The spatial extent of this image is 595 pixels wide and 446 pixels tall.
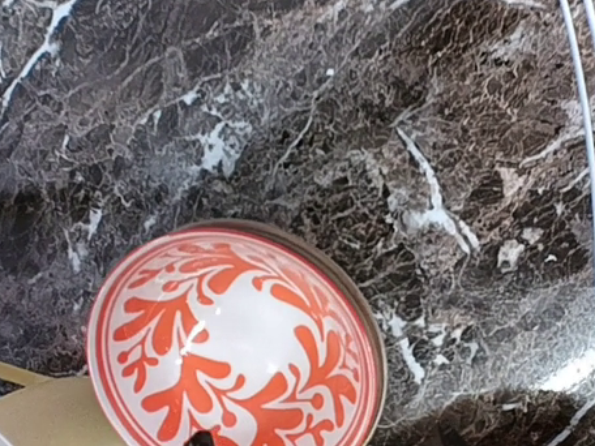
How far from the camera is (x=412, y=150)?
21.2cm

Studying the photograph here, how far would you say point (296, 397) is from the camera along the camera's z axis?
19.5 centimetres

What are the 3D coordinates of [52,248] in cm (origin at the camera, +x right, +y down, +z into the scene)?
(-15.9, 1.7, 26.2)

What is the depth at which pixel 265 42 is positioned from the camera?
22.6 cm

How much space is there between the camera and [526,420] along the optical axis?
0.20 m

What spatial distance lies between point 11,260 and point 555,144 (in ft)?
1.14

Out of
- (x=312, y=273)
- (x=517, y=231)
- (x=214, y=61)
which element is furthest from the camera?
(x=214, y=61)

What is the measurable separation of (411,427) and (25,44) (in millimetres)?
352

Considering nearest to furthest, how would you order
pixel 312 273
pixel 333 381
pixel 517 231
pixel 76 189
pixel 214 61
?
1. pixel 312 273
2. pixel 333 381
3. pixel 517 231
4. pixel 214 61
5. pixel 76 189

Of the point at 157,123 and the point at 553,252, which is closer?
the point at 553,252

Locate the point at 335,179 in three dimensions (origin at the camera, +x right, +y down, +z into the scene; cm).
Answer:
(1.9, -2.2, 22.1)

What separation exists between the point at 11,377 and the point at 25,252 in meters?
0.09

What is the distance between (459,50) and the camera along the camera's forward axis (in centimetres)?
20.4

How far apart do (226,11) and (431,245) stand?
168 millimetres

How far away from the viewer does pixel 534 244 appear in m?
0.20

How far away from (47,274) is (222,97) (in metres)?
0.16

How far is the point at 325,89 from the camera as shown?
220 millimetres

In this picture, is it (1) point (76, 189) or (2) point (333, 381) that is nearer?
(2) point (333, 381)

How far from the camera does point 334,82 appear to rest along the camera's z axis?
0.22 metres

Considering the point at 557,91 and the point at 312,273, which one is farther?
the point at 557,91

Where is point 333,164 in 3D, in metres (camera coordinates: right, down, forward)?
(0.018, -0.029, 0.221)

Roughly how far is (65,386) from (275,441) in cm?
12.9

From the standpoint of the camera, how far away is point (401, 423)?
0.716 feet
